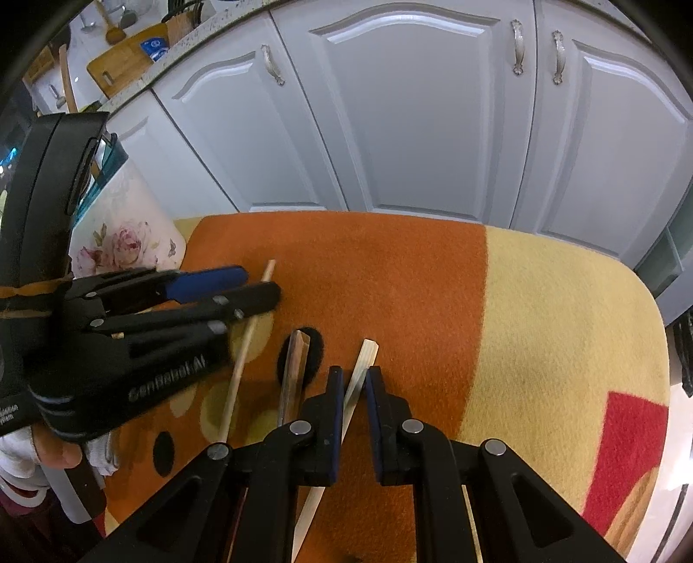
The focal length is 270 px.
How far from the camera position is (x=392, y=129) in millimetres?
452

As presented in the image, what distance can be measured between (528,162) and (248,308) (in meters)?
0.56

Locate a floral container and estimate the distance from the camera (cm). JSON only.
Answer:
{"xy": [129, 234], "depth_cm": 15.2}

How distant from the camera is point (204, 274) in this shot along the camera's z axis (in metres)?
0.15

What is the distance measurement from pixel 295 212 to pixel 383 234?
78 mm

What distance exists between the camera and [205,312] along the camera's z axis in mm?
105

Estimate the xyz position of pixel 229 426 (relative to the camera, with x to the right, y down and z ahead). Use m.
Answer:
(-0.069, 0.069, 0.133)

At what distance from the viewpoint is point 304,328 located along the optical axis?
0.491 feet

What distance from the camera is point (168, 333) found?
84 mm

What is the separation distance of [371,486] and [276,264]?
0.15 meters

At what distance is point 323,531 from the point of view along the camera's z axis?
96 millimetres

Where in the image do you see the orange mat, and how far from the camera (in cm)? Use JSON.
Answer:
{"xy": [390, 269], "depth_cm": 15.2}

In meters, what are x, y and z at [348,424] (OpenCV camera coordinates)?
(0.000, 0.056, 0.119)

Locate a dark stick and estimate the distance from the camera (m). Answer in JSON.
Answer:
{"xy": [297, 359], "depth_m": 0.136}

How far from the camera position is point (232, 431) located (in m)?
0.13

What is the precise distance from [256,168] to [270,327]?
2.302 ft

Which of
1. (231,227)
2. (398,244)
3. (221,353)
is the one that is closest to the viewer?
(221,353)

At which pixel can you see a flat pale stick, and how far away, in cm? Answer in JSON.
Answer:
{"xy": [366, 353], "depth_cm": 13.1}

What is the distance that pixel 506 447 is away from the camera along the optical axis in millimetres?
63

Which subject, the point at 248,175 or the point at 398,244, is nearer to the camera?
the point at 398,244

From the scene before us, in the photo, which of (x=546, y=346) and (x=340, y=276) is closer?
(x=546, y=346)
